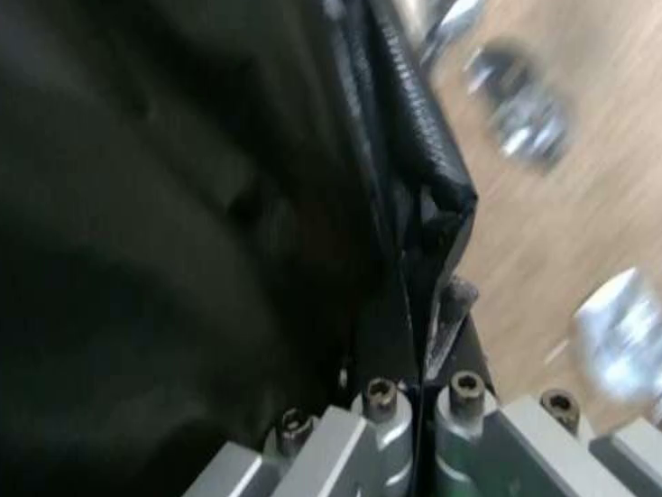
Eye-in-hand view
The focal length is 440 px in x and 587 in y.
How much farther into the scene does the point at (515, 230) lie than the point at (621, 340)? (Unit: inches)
2.0 inches

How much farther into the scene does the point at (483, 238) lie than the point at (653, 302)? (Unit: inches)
2.4 inches

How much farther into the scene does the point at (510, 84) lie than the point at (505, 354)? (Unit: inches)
1.9 inches

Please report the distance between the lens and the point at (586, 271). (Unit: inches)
11.8 inches

